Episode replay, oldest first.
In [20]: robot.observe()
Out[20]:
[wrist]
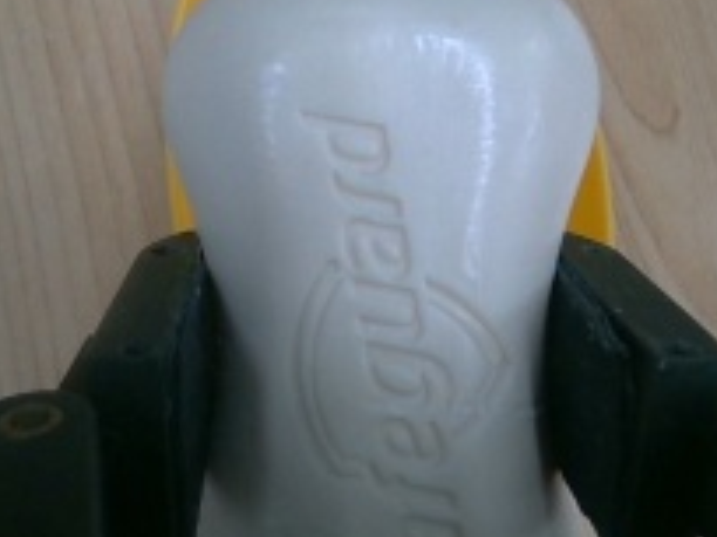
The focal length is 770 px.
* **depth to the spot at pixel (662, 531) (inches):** 3.0
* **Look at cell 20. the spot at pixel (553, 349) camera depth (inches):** 3.5
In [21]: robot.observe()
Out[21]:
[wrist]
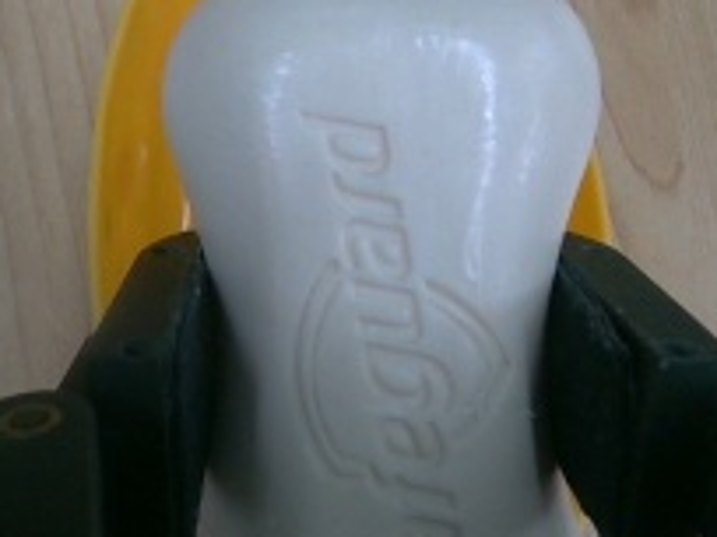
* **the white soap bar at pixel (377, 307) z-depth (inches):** 3.2
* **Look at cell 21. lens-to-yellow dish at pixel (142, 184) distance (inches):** 6.0
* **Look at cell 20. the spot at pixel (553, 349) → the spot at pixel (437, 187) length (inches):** 1.0
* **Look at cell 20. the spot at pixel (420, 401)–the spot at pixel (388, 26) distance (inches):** 1.6
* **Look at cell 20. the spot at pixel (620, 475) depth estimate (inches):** 3.0
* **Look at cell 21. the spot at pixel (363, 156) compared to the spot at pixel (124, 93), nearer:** spot at pixel (363, 156)
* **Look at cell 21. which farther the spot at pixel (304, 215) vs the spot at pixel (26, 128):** spot at pixel (26, 128)
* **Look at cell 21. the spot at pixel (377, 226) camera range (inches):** 3.2
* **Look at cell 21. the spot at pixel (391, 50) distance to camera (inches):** 3.1
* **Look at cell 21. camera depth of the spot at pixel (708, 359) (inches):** 2.8
